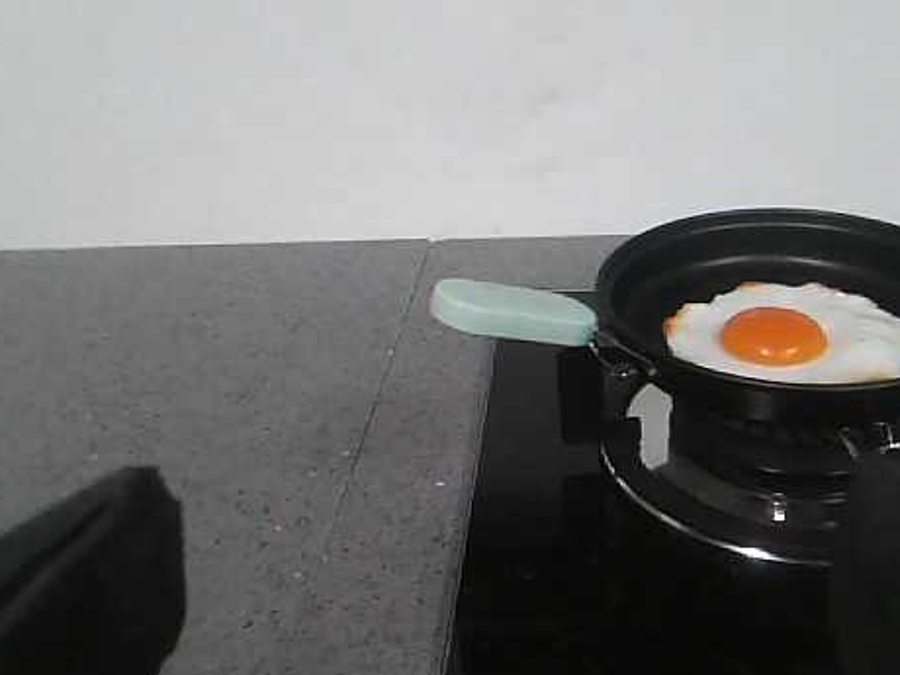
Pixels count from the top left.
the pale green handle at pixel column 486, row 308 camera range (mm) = 339
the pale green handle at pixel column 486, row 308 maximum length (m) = 0.063
